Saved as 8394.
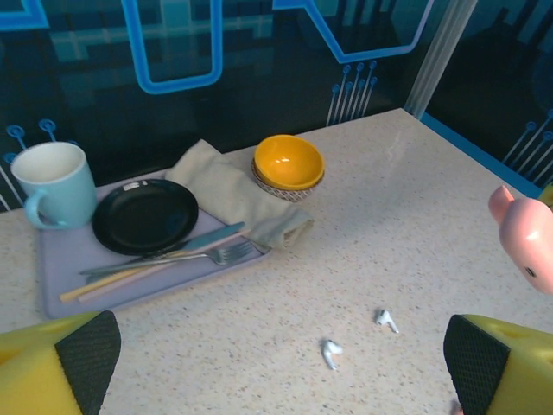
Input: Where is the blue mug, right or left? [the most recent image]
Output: Left
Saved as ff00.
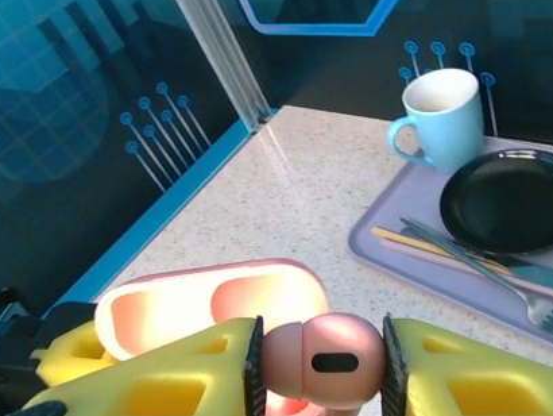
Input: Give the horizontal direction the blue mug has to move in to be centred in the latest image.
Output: Left
